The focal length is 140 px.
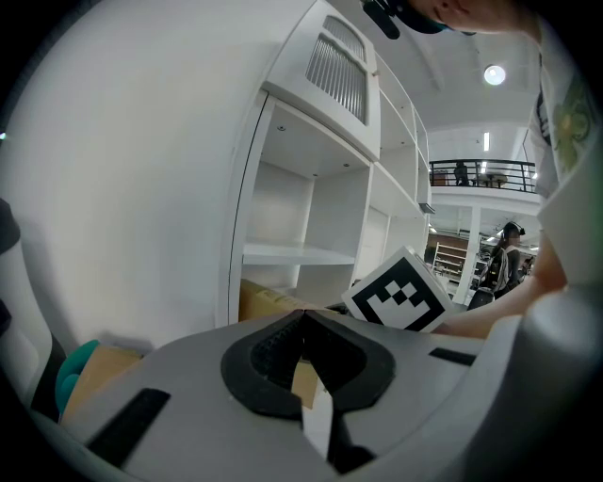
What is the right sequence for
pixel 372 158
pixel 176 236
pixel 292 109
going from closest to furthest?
pixel 176 236
pixel 292 109
pixel 372 158

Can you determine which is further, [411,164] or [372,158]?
[411,164]

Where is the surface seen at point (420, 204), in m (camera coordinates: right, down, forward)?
(0.598, -0.180, 0.593)

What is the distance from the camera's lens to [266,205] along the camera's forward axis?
1.406 ft

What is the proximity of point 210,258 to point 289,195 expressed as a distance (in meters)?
0.352

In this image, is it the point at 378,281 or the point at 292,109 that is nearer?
the point at 378,281

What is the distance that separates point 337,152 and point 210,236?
297mm

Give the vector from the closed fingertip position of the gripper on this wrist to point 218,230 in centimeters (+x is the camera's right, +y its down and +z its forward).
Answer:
(-11.9, -6.6, 6.0)

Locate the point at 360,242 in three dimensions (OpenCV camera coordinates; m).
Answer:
(0.138, 0.006, 0.329)

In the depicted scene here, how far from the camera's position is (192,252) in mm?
160

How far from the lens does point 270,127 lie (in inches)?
8.85

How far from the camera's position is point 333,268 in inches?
15.07

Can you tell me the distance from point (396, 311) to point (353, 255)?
0.257 metres

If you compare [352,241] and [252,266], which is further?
[252,266]

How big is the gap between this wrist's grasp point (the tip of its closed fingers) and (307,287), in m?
0.374

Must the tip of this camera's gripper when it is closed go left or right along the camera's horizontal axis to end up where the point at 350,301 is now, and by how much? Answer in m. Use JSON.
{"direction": "right", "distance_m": 0.029}

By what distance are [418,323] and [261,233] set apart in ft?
1.404

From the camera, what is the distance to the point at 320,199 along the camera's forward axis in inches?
18.03

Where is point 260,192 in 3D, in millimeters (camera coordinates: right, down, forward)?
(-130, -145, 411)

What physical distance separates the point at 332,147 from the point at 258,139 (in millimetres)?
167

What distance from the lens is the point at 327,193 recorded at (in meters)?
0.433

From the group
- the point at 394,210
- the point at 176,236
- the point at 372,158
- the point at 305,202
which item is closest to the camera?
the point at 176,236

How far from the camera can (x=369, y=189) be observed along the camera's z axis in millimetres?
321

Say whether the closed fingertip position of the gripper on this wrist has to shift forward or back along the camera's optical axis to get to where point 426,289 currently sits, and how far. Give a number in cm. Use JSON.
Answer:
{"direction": "back", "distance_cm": 3.2}

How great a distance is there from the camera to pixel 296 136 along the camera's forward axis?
0.249m

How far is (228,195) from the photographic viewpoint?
0.534 ft

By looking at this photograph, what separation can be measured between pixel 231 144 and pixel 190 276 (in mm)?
187
